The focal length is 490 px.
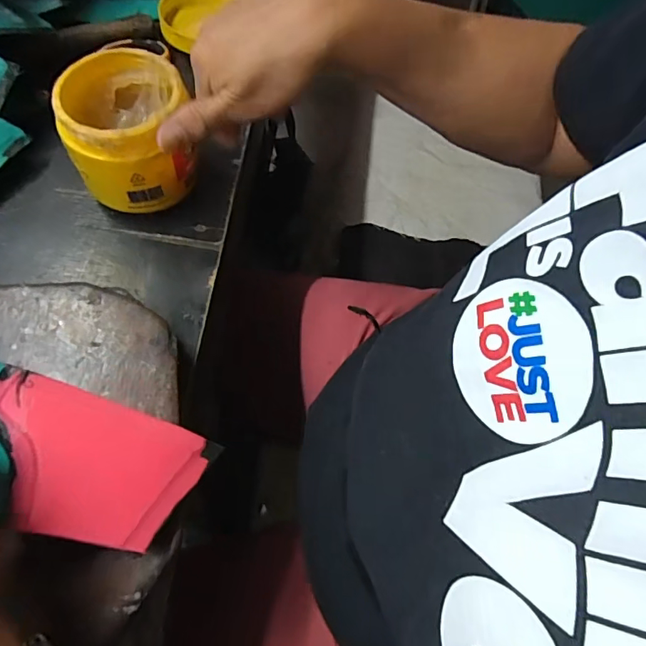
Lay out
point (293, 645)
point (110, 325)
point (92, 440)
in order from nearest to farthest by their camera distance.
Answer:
point (92, 440)
point (110, 325)
point (293, 645)

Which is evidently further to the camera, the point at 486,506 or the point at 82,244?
the point at 82,244

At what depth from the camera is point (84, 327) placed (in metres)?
0.33

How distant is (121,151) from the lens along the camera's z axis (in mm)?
327

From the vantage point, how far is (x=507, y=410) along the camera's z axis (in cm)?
22.4

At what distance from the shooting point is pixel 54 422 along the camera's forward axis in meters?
0.29

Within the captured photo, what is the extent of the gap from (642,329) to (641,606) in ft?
0.29

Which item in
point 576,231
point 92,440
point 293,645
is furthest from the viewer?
point 293,645

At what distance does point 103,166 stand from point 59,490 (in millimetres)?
215

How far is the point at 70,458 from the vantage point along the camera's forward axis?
0.28 m

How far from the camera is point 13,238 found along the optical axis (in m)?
0.37

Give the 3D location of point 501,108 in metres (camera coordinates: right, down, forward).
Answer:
(0.116, -0.140, 0.325)

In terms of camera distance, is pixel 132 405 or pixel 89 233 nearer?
pixel 132 405

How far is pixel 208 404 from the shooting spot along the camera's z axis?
606 mm

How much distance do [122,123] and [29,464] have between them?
254mm

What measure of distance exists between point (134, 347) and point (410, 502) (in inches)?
7.89

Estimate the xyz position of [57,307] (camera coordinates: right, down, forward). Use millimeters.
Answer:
(-183, -11, 332)

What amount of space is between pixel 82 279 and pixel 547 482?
13.12 inches

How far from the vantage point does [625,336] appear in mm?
184

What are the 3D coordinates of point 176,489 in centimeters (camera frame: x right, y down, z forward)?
(-8.6, 9.7, 28.5)

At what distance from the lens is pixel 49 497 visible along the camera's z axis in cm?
26.1

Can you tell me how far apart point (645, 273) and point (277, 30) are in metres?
0.22

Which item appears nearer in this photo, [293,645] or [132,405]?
[132,405]
